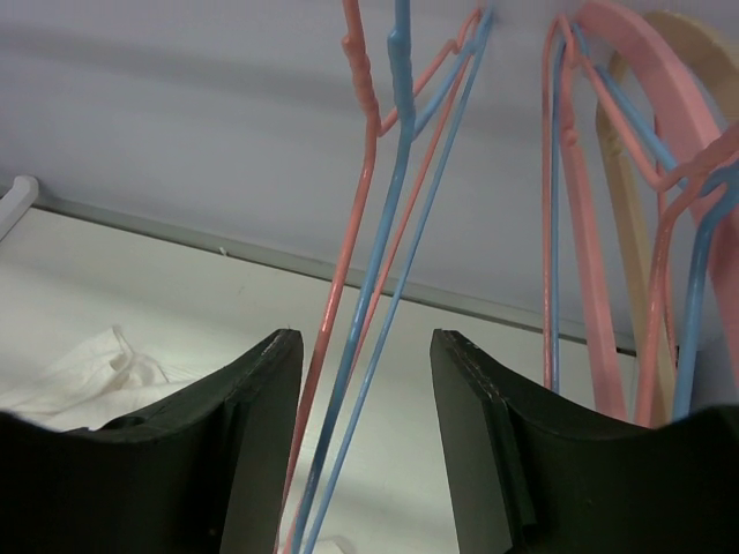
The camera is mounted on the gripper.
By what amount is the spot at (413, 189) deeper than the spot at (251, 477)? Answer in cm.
37.7 centimeters
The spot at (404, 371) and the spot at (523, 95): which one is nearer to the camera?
the spot at (523, 95)
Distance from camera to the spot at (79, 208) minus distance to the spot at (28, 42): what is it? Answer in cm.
25.4 centimeters
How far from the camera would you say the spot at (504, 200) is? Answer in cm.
45.3 centimeters
